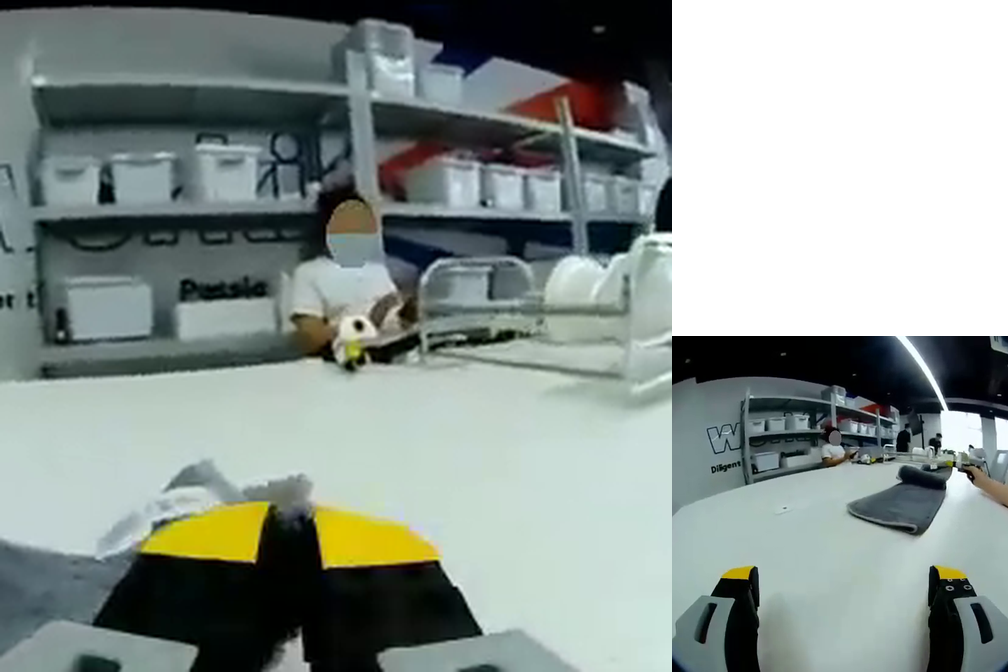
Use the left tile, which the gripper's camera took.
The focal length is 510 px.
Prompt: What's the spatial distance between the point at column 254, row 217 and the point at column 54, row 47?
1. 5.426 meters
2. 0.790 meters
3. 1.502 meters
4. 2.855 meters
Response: 3

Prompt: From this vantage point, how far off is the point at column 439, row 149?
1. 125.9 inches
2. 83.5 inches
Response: 1

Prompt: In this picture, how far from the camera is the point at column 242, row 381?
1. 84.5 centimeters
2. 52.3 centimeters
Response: 1

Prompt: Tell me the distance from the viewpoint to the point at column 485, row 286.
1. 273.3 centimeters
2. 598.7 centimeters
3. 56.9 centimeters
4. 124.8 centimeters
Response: 1

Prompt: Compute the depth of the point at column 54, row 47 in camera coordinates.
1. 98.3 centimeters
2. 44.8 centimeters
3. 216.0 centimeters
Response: 3

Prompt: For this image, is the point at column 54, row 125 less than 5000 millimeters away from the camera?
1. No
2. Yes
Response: 2

